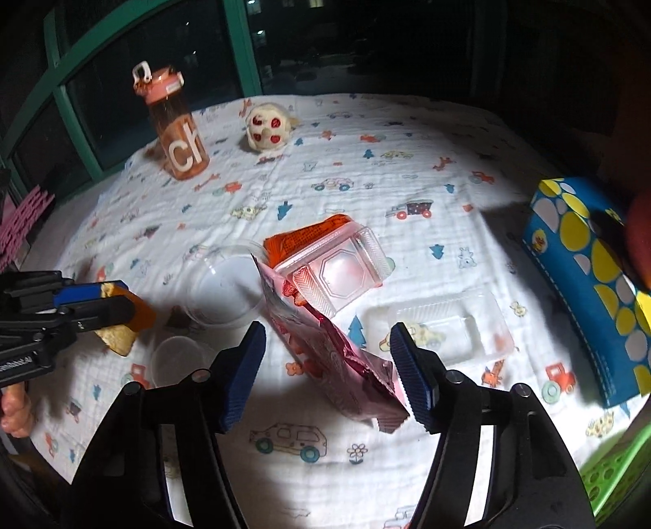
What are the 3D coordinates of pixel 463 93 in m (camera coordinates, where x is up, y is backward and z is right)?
(0.466, -0.497, 0.374)

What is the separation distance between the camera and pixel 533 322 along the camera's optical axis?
6.40 inches

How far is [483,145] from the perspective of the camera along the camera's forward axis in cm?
36.8

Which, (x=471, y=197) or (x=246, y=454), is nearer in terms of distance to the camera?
(x=246, y=454)

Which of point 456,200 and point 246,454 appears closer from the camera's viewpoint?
point 246,454

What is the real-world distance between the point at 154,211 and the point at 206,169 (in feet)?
0.409

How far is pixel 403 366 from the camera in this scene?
93mm

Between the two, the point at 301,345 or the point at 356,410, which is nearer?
the point at 356,410

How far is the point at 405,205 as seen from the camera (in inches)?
10.62

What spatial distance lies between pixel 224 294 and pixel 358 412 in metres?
0.160

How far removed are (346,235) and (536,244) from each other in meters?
0.202

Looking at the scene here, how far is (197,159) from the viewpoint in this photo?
0.372 m

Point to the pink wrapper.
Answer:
[346, 359]

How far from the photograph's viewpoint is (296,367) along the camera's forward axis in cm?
17.4

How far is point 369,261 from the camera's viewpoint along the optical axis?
0.202 meters

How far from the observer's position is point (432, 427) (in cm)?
6.2

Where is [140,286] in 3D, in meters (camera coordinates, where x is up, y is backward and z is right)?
(-0.029, -0.240, -0.225)

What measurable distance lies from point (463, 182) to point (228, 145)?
0.443 metres
